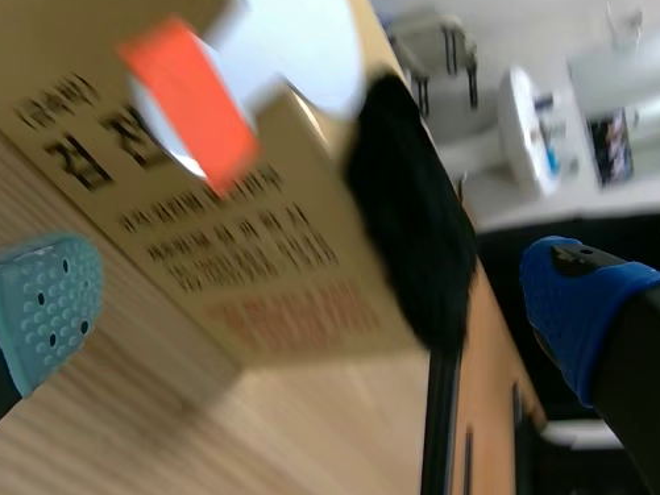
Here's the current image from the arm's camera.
Does the gap between the lens and the fur cloth at (410, 219) exceed 9cm?
[A] Yes
[B] No

[A] Yes

Not the pixel distance, the real one: how far is the point at (551, 461) from the fur cloth at (410, 219)?
[A] 98.1cm
[B] 65.0cm

[B] 65.0cm

Please tell me the depth of the point at (414, 127) as seen from the camera.
[A] 9.1cm
[B] 18.0cm

[B] 18.0cm

